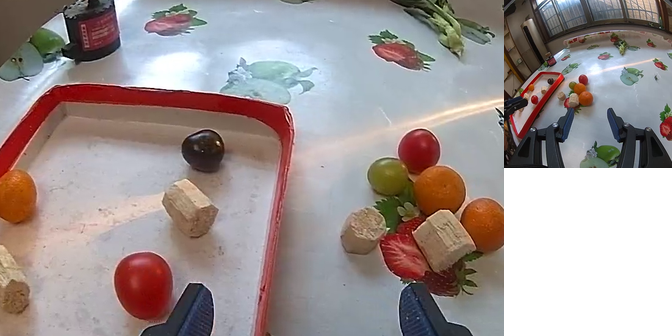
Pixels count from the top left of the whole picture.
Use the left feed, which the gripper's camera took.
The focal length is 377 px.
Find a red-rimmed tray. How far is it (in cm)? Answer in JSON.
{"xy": [276, 219], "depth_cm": 22.2}
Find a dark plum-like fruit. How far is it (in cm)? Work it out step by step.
Location: (203, 149)
Edges: (181, 151), (224, 151)
Apparent size = 224 - 181 = 43 px
Actual size ≈ 2.9 cm
Distance = focal length × actual size / apparent size = 377 × 2.9 / 43 = 25.4 cm
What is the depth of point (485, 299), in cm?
21.5
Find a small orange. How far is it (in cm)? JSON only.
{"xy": [13, 194], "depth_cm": 18.8}
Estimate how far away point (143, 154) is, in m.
0.254
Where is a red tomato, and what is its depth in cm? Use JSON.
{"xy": [142, 283], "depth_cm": 16.7}
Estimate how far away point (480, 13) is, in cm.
55.9
